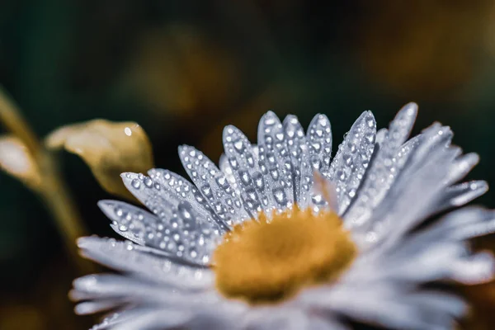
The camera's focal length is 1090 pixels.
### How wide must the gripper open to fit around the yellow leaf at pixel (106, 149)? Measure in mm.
Probably around 6mm.

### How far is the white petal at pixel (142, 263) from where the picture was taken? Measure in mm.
Estimated at 96mm.

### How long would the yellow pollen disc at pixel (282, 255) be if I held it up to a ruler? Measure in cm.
Looks like 1.3cm.

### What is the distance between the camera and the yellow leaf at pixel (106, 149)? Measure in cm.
Estimated at 11.2cm.

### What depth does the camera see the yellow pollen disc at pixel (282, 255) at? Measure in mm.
The depth is 100mm.

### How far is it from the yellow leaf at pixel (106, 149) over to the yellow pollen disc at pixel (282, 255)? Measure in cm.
That's roughly 2.4cm.

